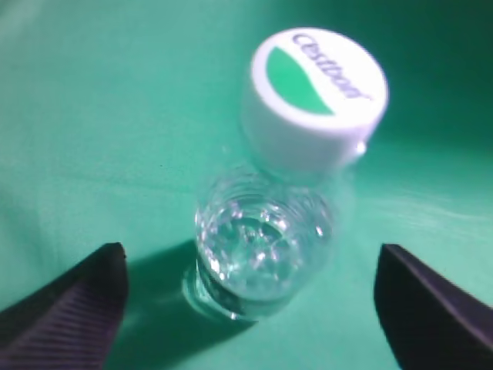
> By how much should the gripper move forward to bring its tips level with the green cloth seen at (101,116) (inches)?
Around 6.7 inches to go.
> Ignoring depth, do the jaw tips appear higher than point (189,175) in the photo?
No.
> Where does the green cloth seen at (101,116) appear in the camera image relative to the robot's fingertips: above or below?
The green cloth seen at (101,116) appears above the robot's fingertips in the camera image.
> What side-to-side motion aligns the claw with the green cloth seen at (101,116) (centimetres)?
About 11.0 centimetres to the left.
